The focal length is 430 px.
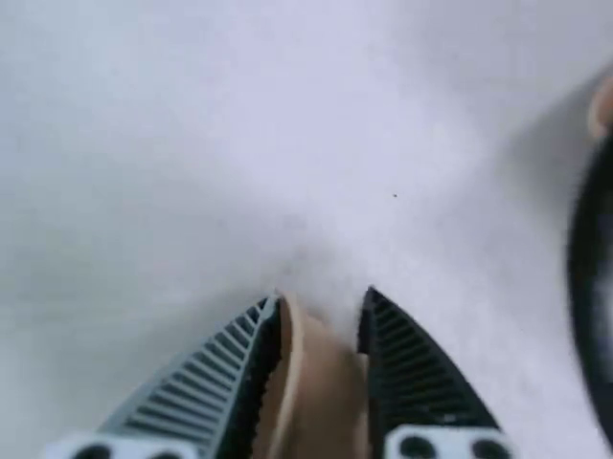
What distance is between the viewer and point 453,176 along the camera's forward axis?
126 millimetres

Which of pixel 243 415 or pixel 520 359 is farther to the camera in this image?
pixel 520 359

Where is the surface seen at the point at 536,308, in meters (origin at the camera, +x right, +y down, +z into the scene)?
(0.075, 0.025, 0.142)

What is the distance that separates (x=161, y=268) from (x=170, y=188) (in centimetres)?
2.7

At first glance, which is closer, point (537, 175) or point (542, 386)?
point (537, 175)

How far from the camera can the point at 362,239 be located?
0.13 metres

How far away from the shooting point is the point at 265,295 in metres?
0.14

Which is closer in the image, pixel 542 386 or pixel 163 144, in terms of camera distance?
pixel 163 144

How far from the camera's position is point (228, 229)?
0.13 metres

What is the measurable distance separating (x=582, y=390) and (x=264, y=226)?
127 mm

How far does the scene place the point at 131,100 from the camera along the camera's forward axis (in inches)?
4.75

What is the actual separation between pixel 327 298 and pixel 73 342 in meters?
0.09

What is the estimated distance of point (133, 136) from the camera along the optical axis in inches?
4.90

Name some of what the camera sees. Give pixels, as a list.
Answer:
- tan paper cup [315, 392]

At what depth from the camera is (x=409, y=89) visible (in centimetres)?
11.7

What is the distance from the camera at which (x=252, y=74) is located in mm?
117

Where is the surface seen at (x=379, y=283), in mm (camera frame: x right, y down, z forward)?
(24, 17, 140)

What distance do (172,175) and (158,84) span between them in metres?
0.03
